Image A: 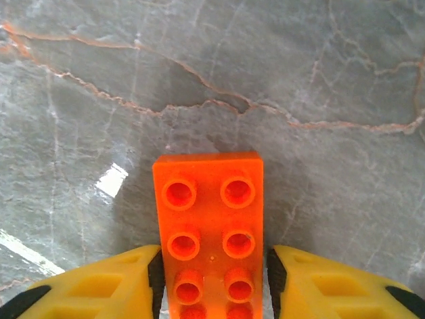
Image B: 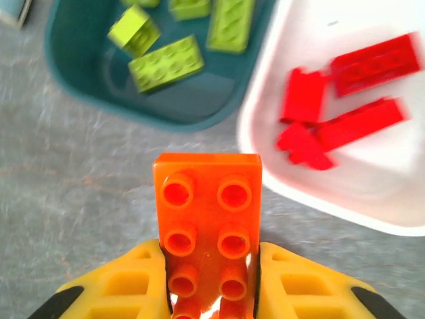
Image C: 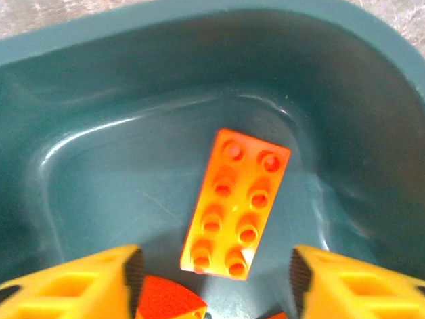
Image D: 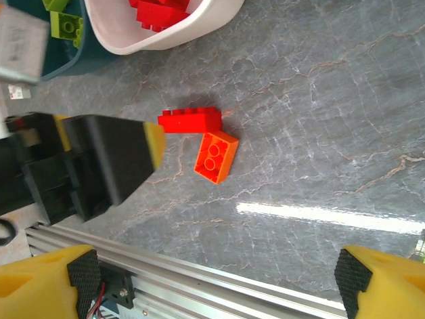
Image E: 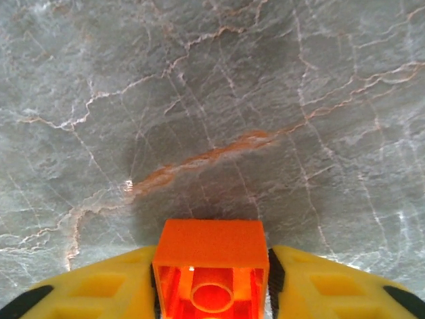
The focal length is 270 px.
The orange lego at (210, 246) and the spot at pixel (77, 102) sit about 60mm from each other.
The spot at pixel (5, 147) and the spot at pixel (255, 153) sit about 82mm from each other.
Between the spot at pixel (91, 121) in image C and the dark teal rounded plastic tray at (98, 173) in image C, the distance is 25mm.
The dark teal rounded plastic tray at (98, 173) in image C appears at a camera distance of 125mm.
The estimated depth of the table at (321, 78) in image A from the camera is 77mm.
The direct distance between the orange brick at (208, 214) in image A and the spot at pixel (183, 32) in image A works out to 53mm.
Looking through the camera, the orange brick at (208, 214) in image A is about 78mm away.
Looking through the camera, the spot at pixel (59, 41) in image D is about 390mm away.
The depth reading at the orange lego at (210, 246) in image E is 83mm.
